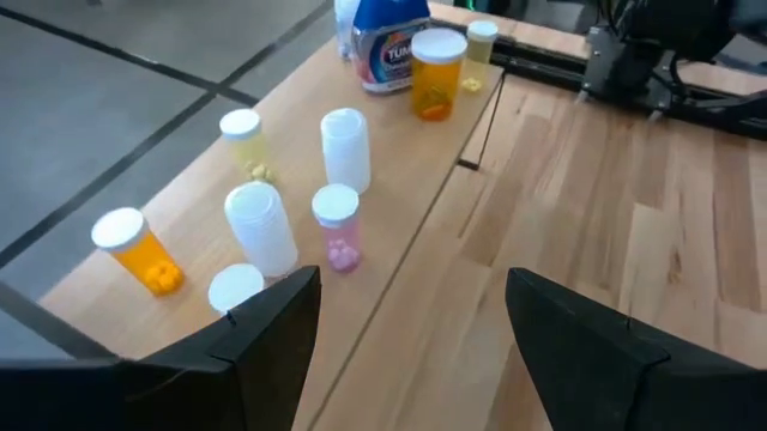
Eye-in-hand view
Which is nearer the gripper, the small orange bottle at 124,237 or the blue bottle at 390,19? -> the small orange bottle
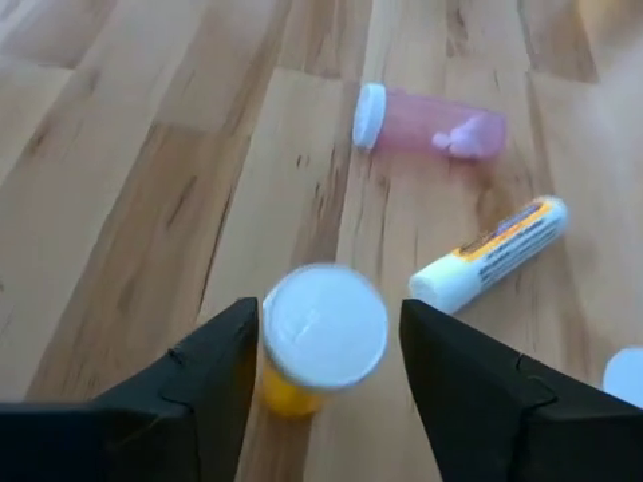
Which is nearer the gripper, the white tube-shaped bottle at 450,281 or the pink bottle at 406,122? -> the white tube-shaped bottle
